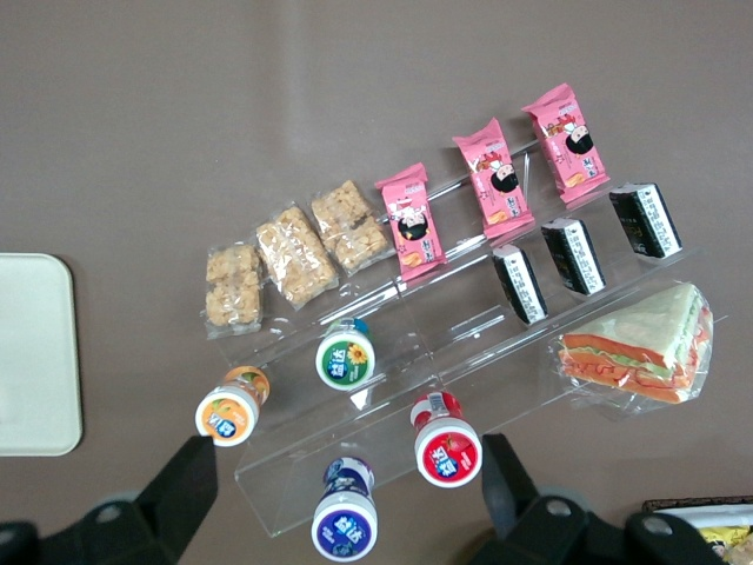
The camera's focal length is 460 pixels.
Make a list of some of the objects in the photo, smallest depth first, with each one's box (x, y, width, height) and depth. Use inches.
wrapped sandwich: [558, 282, 155, 122], 13.9 in
black rectangular box: [541, 218, 65, 77], 17.2 in
black rectangular box: [609, 184, 73, 74], 17.3 in
black rectangular box: [492, 244, 55, 81], 17.4 in
pink snack package: [522, 84, 87, 118], 19.6 in
pink snack package: [453, 118, 81, 121], 19.8 in
pink snack package: [375, 162, 72, 119], 20.2 in
white plastic tray: [0, 253, 82, 203], 23.3 in
clear plastic display stand: [218, 144, 475, 393], 23.4 in

